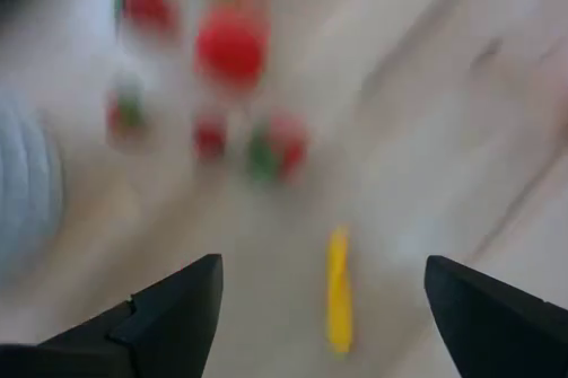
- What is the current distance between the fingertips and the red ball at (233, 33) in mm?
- Estimated at 155 mm.
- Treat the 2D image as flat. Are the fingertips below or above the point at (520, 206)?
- The fingertips appear below the point at (520, 206) in the 2D image.
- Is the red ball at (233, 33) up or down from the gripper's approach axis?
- Shift up.
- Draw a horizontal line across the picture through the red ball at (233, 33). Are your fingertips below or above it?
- In the picture, the fingertips are below the red ball at (233, 33).
